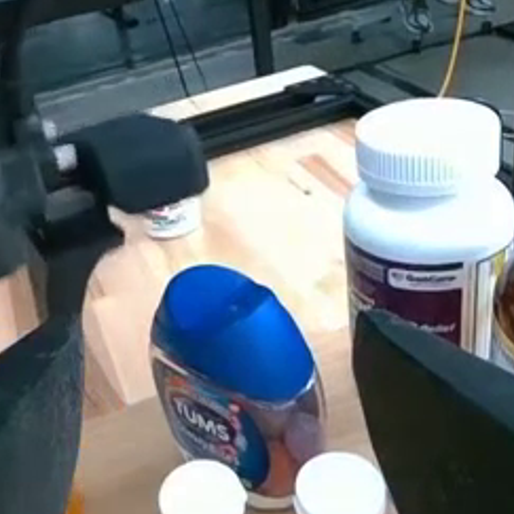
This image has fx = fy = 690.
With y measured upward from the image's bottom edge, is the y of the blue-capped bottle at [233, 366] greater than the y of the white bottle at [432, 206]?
No.
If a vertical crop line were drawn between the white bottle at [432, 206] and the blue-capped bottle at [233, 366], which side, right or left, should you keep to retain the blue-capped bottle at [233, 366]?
Left.
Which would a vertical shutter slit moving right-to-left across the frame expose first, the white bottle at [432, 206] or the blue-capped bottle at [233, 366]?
The white bottle.
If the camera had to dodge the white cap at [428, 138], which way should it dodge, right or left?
Left.
